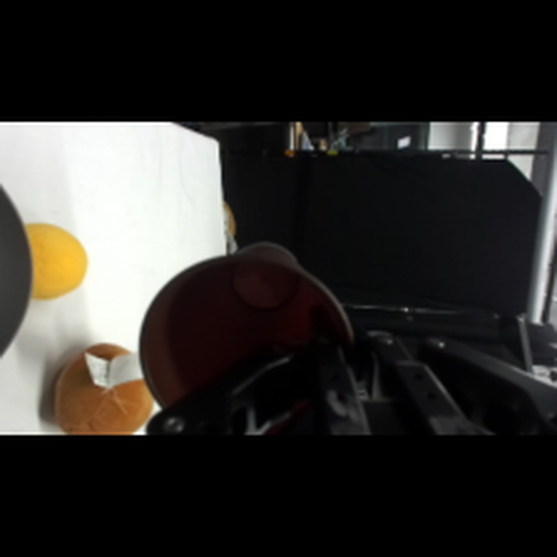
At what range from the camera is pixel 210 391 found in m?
0.09

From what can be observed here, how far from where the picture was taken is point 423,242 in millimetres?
1420

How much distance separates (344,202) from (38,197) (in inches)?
53.25

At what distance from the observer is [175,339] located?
152mm

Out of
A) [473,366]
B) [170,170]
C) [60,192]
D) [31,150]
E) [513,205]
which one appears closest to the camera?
[473,366]

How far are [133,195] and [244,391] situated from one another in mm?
393

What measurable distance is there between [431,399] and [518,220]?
1.64 m

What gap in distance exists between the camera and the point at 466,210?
4.501ft

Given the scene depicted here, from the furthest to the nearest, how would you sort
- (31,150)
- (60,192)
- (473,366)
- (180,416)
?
(60,192) → (31,150) → (473,366) → (180,416)

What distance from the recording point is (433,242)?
1.41 meters

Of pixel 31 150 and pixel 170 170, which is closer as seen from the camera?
pixel 31 150

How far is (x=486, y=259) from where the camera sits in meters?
1.37

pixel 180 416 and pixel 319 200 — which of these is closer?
pixel 180 416

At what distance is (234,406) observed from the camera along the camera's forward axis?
0.09 m

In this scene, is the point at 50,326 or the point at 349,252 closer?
the point at 50,326

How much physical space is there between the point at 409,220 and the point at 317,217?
43.5 centimetres

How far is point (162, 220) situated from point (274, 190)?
1.16m

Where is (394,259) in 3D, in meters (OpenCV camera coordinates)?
(0.554, -0.109, 1.455)

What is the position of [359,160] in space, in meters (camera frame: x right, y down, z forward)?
(0.385, -0.591, 1.453)

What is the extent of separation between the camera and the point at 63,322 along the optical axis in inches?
12.22

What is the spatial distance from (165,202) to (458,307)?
1411mm

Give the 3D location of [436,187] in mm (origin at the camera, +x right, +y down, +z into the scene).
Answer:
(725, -439, 1391)

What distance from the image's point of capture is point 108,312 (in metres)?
0.37
